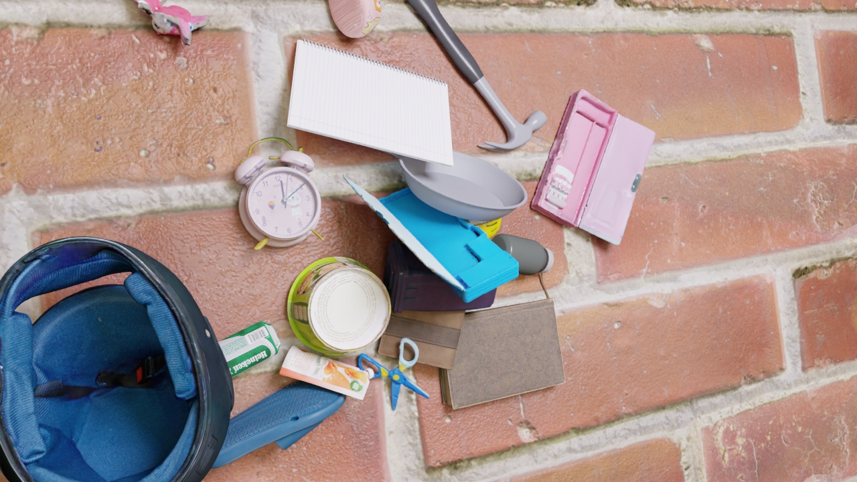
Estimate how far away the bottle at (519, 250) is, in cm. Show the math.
Opposite edges: (491, 240), (553, 255)
Physical span ≈ 10.4 cm
Span in pixels = √((553 − 491)² + (255 − 240)²) = 64 px
Focal length ≈ 610 px
Depth = focal length × physical span ÷ span in pixels = 610 × 10.4 ÷ 64 = 99.1 cm
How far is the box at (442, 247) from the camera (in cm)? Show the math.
Opposite edges: (345, 177), (477, 298)
Physical span ≈ 25.2 cm
Span in pixels = √((477 − 345)² + (298 − 177)²) = 179 px
Depth = focal length × physical span ÷ span in pixels = 610 × 25.2 ÷ 179 = 85.9 cm
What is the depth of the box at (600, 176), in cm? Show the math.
Opposite edges: (610, 106), (566, 226)
Physical span ≈ 22.5 cm
Span in pixels = √((610 − 566)² + (226 − 106)²) = 128 px
Depth = focal length × physical span ÷ span in pixels = 610 × 22.5 ÷ 128 = 107.2 cm
